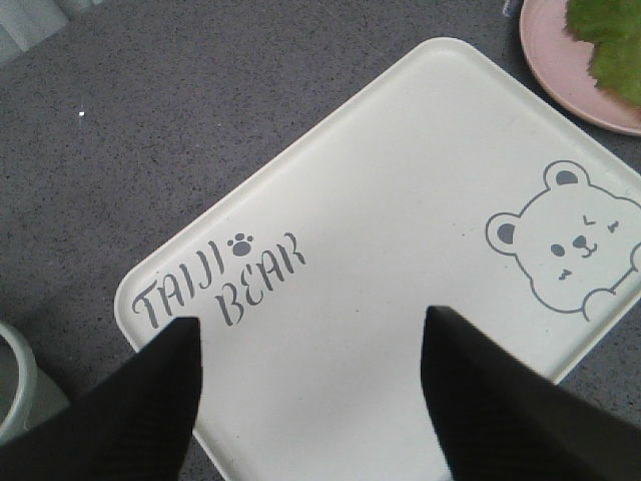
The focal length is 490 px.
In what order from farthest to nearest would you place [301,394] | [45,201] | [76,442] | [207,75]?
[207,75], [45,201], [301,394], [76,442]

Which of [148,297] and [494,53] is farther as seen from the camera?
[494,53]

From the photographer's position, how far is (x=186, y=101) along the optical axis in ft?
1.504

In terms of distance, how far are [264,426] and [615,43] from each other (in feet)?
1.391

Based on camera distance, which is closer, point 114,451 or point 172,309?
point 114,451

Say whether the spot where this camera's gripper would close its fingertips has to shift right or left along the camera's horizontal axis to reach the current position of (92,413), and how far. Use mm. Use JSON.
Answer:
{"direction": "left", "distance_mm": 33}

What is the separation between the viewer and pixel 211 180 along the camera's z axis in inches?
16.70

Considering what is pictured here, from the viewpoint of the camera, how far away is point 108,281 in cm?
39.8

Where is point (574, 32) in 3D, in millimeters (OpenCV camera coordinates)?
(238, -167, 446)

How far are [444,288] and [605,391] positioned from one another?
0.126m

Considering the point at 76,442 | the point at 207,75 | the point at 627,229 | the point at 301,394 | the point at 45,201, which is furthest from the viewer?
the point at 207,75

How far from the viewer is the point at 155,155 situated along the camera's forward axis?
43.8 cm

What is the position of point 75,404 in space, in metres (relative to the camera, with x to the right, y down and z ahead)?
(-0.036, 0.029, 0.078)

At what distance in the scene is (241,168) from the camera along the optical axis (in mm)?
426

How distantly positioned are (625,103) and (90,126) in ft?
1.534

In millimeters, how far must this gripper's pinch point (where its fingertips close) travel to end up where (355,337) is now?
254

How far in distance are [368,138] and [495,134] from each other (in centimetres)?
10.6

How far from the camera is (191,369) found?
0.109m

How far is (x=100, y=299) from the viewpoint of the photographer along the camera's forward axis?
15.48 inches

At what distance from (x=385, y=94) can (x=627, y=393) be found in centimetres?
29.1

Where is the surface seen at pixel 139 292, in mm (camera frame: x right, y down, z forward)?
(-131, 57, 388)

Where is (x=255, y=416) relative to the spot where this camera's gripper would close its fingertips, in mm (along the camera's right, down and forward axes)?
(-37, 109, 229)

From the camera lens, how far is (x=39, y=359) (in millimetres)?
379

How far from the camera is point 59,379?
14.68 inches

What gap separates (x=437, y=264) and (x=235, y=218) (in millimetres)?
164

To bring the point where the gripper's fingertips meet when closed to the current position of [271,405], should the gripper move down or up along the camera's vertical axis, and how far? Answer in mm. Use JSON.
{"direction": "down", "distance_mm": 102}

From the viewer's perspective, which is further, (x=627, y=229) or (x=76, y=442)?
(x=627, y=229)
